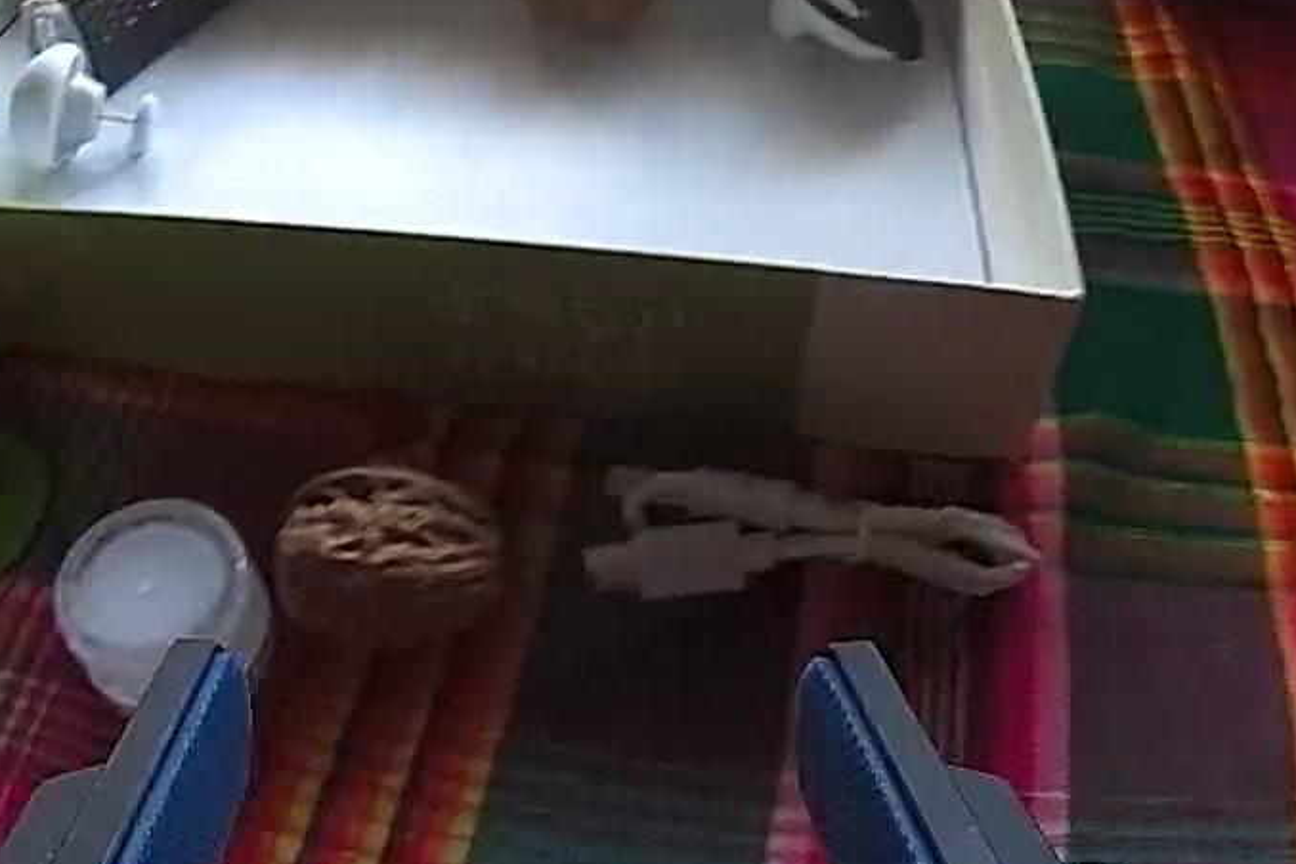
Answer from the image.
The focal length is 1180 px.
[request] Placing a thin print of this photo face up on a lightbox and looking down, which side would the box seen at 387,188 appear on: left or right?
[reply] left
[request] Would the box seen at 387,188 get closer to the centre if the camera's view shifted left?
[reply] yes
